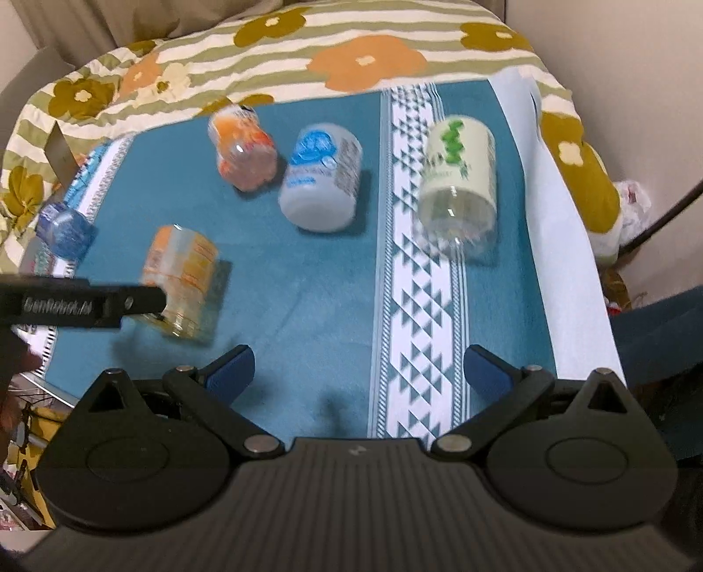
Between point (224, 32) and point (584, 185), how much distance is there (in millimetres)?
1214

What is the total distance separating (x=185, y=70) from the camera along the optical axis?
85.1cm

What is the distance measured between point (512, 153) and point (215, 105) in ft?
2.427

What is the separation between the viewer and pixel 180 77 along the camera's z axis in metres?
0.842

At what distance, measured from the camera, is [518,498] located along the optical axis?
0.038 metres

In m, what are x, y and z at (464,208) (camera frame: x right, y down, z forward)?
(0.076, -0.044, 0.221)

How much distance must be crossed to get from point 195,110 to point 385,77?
0.506 m

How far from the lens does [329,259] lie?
0.892 ft

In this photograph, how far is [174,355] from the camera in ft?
0.827

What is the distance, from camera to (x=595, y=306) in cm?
17.1

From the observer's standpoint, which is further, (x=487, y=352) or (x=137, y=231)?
(x=137, y=231)

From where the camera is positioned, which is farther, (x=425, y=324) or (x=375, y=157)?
(x=375, y=157)

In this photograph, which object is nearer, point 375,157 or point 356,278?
point 356,278

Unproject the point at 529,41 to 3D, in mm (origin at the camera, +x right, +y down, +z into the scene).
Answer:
(635, -837, 854)

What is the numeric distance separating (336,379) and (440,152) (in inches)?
7.38

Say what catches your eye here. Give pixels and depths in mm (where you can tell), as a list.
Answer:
- dark cable (669, 218)
- green-labelled clear cup (459, 187)
- blue cup (64, 229)
- white sheet (558, 247): 197 mm
- blue label (316, 147): 247 mm
- flower-patterned quilt (352, 49): 730 mm

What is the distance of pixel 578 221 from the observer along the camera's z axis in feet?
0.640

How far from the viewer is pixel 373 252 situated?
0.885 feet
